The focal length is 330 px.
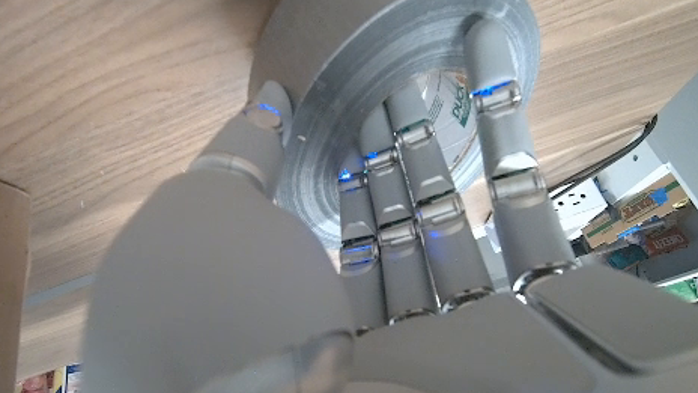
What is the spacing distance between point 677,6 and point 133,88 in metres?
0.36

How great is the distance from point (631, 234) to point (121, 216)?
199.1 centimetres

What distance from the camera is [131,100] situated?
0.624ft

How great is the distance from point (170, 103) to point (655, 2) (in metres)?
0.33

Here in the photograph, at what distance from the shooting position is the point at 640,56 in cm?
29.8

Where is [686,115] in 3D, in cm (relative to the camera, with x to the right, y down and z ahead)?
(122.9, -26.3, 132.5)

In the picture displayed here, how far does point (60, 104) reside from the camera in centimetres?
17.9

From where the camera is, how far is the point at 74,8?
148 mm

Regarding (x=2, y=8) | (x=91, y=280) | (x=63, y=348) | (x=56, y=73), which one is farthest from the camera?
(x=63, y=348)

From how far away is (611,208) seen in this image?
5.081ft

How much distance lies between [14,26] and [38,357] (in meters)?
0.60

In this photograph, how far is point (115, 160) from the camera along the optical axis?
0.22m

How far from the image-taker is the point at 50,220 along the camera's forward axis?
0.821 feet

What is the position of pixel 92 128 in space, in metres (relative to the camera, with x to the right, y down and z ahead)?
(-0.155, -0.037, 0.197)

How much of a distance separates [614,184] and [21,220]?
1.87 metres

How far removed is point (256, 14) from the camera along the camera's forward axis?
175mm

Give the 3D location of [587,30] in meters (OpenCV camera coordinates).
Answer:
(0.165, -0.104, 0.255)

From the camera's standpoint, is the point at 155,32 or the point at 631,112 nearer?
the point at 155,32

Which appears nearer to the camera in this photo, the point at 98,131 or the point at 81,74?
the point at 81,74

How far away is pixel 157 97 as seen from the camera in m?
0.19

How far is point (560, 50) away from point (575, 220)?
12.94 inches

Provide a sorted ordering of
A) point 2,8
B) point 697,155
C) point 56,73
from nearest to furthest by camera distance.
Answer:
point 2,8 → point 56,73 → point 697,155

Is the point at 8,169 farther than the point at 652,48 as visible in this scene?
No
